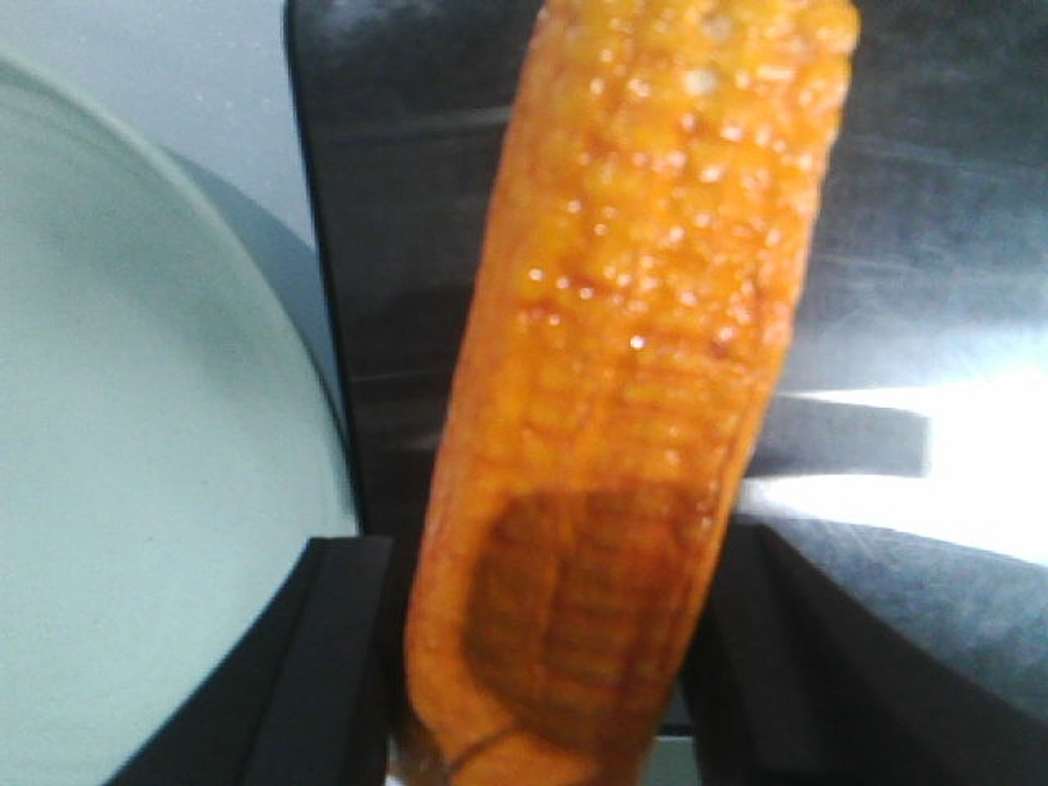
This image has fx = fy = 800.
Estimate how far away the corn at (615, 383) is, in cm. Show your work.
Actual size ≈ 3.4 cm
Endpoints: (463, 349), (761, 417)
Size in the image = √((761 − 463)² + (417 − 349)²) = 306 px
Depth = focal length × actual size / size in the image = 800 × 3.4 / 306 = 8.9 cm
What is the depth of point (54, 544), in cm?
18.8
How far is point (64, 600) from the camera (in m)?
0.191
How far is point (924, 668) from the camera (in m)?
0.077
